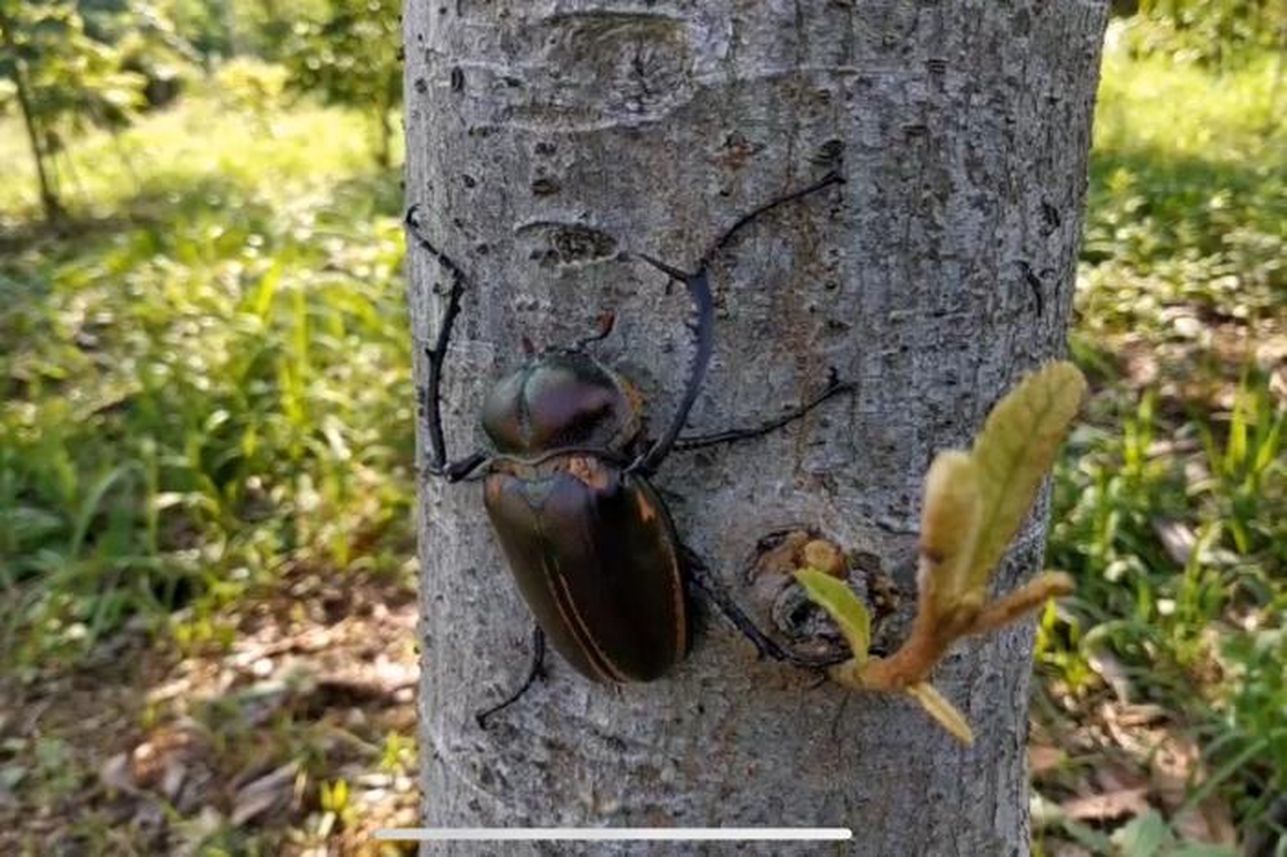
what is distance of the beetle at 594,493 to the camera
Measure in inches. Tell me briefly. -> I'd say 12.9 inches.
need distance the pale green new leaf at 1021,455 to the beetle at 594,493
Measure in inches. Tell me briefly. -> About 3.9 inches, straight-line.
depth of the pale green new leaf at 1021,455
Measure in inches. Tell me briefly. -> Maybe 9.8 inches.
